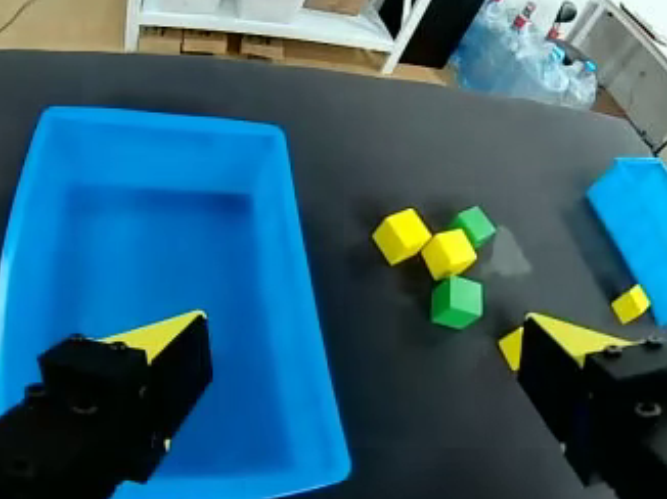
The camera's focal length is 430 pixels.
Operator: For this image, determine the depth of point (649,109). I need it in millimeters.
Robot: Approximately 2267 mm.
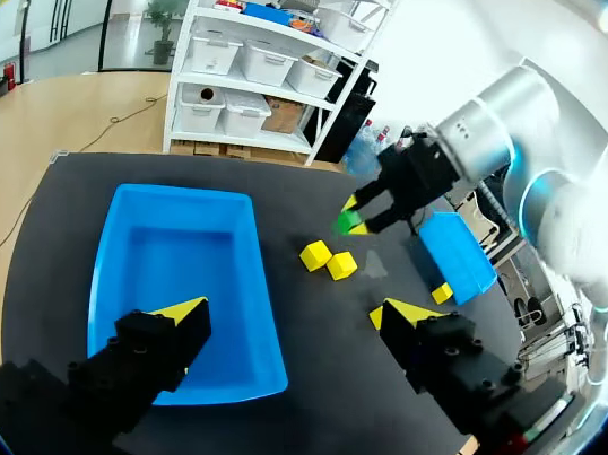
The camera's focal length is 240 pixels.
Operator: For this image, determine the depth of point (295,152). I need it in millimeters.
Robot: Approximately 1911 mm.
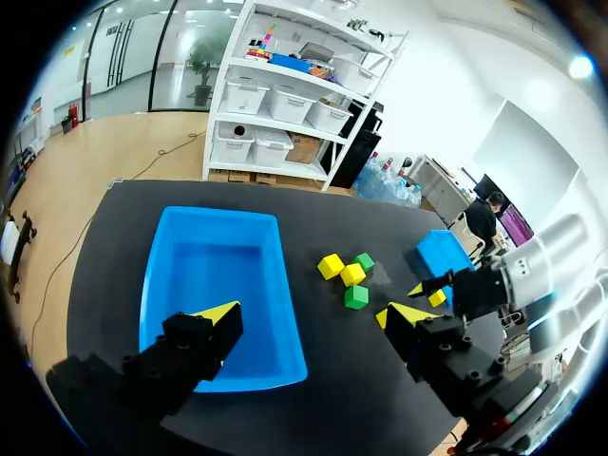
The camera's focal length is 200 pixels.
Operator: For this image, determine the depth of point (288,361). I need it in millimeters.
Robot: Approximately 194 mm.
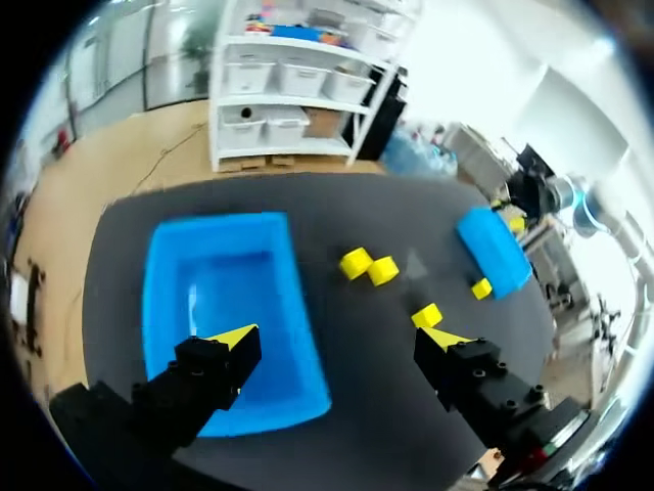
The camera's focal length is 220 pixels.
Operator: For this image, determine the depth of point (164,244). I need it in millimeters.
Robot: Approximately 202 mm.
